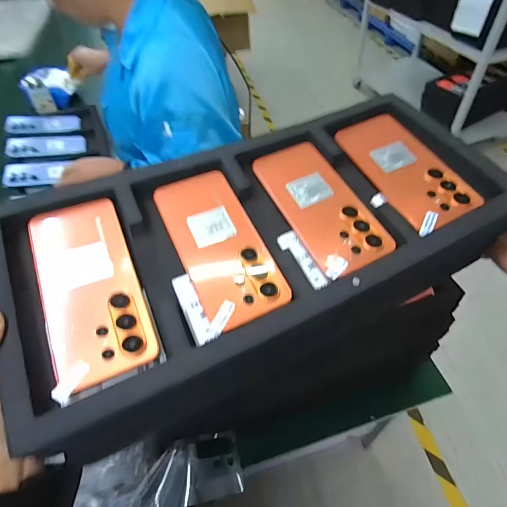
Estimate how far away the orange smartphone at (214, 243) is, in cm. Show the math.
Edge pixels: (189, 177), (253, 319)
Actual size across the line of sight ≈ 15.0 cm
Size in the image = √((253 − 189)² + (319 − 177)²) = 156 px
Focal length ≈ 360 px
Depth = focal length × actual size / size in the image = 360 × 15.0 / 156 = 34.6 cm
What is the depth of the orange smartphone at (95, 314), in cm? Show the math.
Edge pixels: (60, 209), (106, 387)
Actual size across the line of sight ≈ 16.3 cm
Size in the image = √((106 − 60)² + (387 − 209)²) = 184 px
Depth = focal length × actual size / size in the image = 360 × 16.3 / 184 = 31.9 cm
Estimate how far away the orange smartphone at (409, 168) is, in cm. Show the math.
Edge pixels: (359, 122), (454, 219)
Actual size across the line of sight ≈ 14.8 cm
Size in the image = √((454 − 359)² + (219 − 122)²) = 136 px
Depth = focal length × actual size / size in the image = 360 × 14.8 / 136 = 39.2 cm
